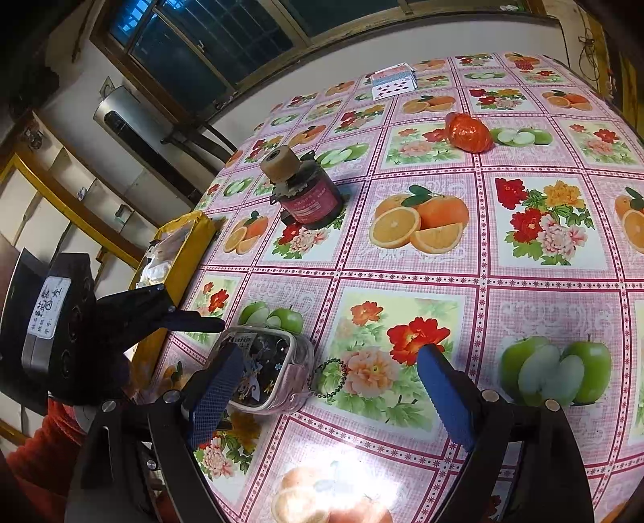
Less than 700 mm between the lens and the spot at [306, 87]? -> No.
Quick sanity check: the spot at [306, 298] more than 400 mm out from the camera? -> No.
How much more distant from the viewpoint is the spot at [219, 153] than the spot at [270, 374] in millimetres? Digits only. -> 1106
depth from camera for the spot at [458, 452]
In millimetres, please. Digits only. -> 103
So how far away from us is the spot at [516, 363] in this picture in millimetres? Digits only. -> 113
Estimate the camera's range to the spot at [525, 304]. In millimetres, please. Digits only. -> 125
